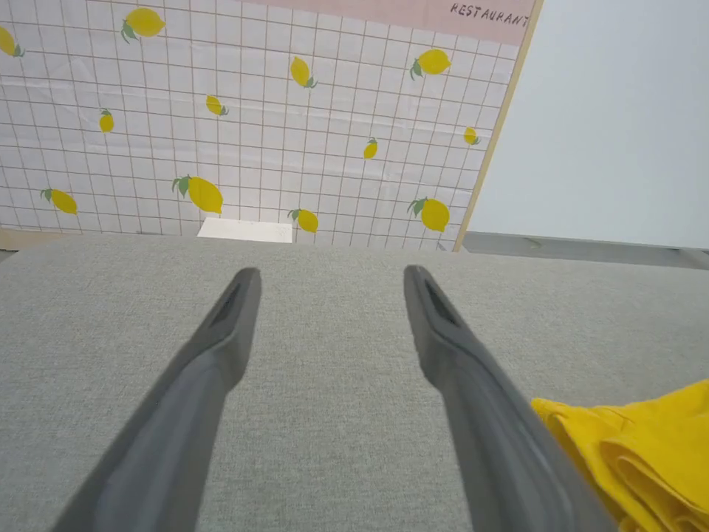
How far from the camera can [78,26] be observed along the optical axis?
619 mm

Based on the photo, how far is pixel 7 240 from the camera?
834mm

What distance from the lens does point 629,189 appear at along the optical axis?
1.249m

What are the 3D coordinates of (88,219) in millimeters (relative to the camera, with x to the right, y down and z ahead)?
(-672, -119, 836)

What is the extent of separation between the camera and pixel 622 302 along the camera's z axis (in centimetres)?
41.6

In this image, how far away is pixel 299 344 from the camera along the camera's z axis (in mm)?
274

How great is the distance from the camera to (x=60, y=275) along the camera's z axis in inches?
12.17

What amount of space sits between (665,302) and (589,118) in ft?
2.880

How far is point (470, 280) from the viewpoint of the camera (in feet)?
1.320

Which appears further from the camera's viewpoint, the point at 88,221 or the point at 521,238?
the point at 521,238

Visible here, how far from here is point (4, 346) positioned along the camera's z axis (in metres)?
0.231

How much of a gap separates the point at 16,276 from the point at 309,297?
28.2 cm

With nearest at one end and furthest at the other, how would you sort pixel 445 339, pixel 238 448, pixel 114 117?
pixel 445 339, pixel 238 448, pixel 114 117

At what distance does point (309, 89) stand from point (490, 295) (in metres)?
0.612

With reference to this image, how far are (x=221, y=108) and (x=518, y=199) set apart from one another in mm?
939

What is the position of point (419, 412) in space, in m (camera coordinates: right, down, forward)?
(0.041, 0.095, 0.240)

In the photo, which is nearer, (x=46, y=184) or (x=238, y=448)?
(x=238, y=448)

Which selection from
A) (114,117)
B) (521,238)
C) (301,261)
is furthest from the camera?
(521,238)

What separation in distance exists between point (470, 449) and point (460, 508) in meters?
0.156

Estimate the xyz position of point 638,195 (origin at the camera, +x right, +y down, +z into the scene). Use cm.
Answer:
(94.8, -23.7, 126.9)

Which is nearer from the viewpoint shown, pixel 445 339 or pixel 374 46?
pixel 445 339

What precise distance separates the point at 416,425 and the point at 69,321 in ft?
0.876

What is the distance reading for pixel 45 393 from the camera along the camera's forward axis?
20.5cm
